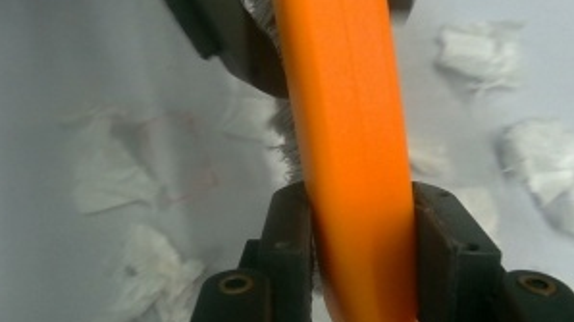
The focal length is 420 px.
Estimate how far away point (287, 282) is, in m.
0.074
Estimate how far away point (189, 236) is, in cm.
18.8
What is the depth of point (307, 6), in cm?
7.6
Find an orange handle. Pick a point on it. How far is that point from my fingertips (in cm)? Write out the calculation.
Where the fingertips would meet: at (356, 218), depth ≈ 11.2 cm
Orange handle: at (334, 22), depth ≈ 7.8 cm
Ahead = object depth − fingertip depth = 7.8 − 11.2 = -3.4 cm
Right of the fingertips ≈ -0.7 cm
Down from the fingertips ≈ -3.8 cm
Straight-line distance = √(ahead² + right² + down²) = √((-3.4)² + (-0.7)² + (-3.8)²) = 5.1 cm
